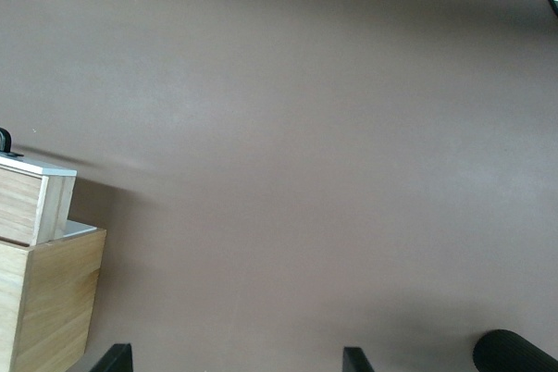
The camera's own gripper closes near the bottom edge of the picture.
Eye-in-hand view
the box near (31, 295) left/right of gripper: Left.
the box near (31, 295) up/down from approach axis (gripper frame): Down by 8 cm.
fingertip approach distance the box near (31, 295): 32 cm.
